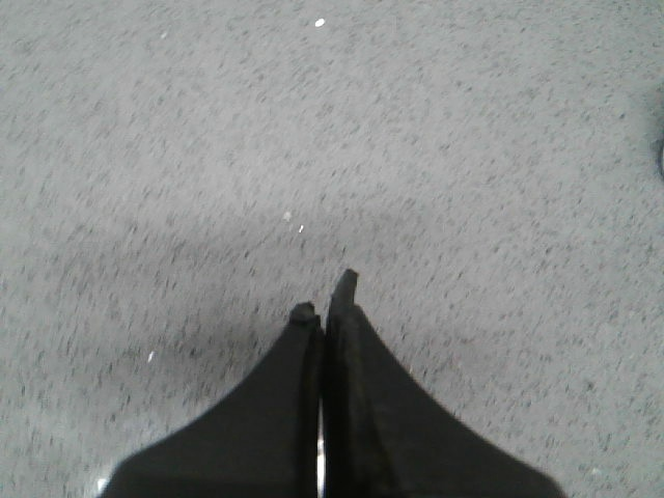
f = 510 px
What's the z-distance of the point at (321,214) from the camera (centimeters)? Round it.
31 cm

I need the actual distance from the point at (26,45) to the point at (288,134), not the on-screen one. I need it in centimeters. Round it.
17 cm

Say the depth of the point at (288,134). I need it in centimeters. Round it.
32 cm

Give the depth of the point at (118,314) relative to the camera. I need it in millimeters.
281 mm

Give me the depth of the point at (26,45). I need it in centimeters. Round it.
32 cm

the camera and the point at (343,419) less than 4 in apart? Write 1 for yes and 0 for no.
1

